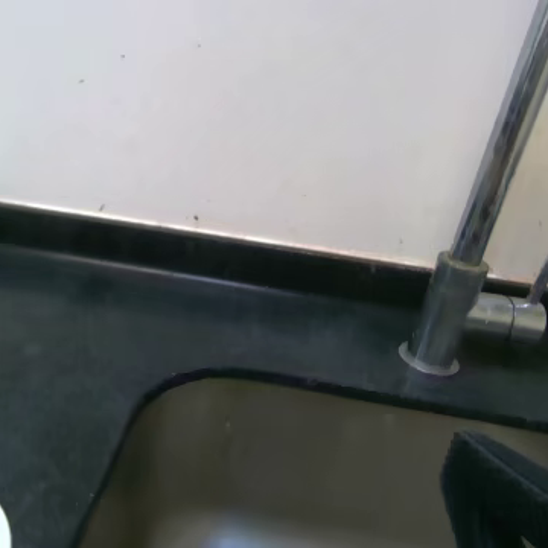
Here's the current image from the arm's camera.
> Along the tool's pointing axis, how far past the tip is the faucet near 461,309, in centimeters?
25.6 cm
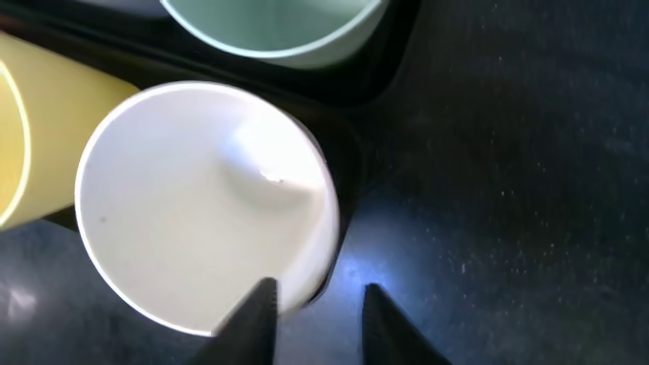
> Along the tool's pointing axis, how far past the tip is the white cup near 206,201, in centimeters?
4.2 cm
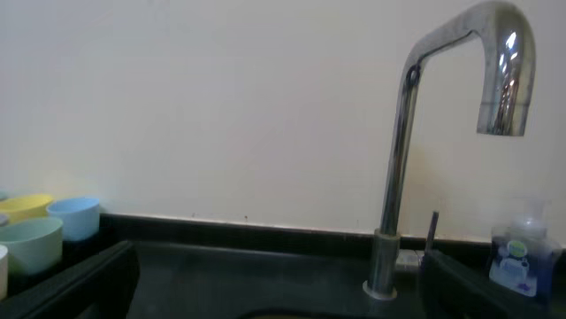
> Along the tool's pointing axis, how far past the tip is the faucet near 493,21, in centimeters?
13.5 cm
